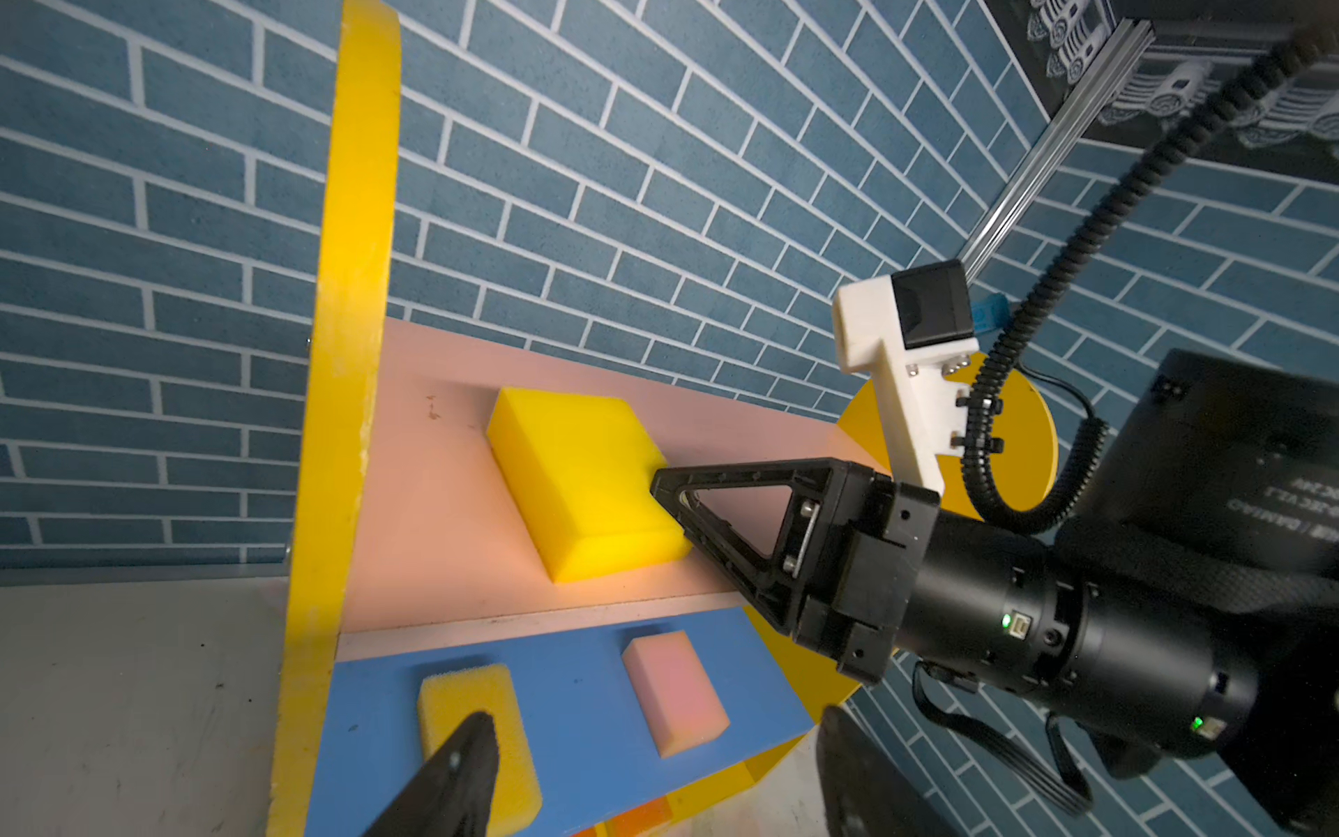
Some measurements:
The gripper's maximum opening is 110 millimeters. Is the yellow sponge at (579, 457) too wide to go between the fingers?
No.

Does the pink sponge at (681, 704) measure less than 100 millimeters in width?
Yes.

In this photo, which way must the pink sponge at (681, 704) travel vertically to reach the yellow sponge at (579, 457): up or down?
up

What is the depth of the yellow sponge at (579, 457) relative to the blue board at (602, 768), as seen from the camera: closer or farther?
closer

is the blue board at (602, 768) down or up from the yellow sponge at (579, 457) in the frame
down

